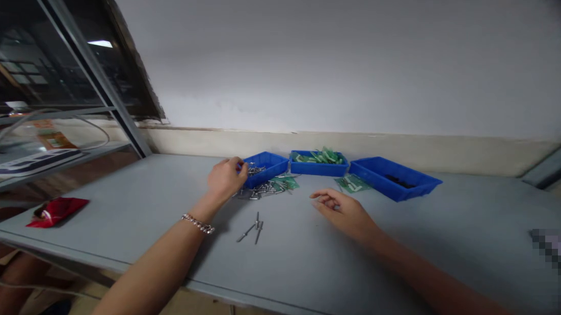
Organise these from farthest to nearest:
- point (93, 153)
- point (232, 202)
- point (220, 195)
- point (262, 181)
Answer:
point (93, 153), point (262, 181), point (232, 202), point (220, 195)

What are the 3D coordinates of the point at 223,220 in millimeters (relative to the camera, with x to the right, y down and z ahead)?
(-106, 154, 282)

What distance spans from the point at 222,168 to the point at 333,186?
0.900 feet

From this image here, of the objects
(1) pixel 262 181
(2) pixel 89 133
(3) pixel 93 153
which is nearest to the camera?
(1) pixel 262 181

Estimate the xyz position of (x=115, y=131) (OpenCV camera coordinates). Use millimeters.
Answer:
(-661, -139, 549)

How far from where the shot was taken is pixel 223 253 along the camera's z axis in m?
0.233

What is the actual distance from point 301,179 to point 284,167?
60 millimetres

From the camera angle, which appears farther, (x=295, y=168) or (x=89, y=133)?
(x=89, y=133)

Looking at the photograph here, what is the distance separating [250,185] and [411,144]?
441 mm

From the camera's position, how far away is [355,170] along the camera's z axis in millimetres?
432

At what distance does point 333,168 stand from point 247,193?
0.762ft

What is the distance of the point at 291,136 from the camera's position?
1.555ft

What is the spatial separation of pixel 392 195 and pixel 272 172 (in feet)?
0.854

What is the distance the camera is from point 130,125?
1.533 feet

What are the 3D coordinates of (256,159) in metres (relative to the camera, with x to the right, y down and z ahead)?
(-0.071, 0.009, 0.459)

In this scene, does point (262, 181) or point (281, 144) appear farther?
point (281, 144)

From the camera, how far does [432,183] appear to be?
367 millimetres

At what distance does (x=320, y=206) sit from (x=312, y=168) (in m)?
0.179

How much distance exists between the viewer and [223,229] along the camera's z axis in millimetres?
267

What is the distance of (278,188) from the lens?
0.376m

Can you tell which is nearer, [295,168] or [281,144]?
[295,168]

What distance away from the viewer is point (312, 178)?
42.8 cm

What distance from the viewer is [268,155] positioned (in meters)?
0.473
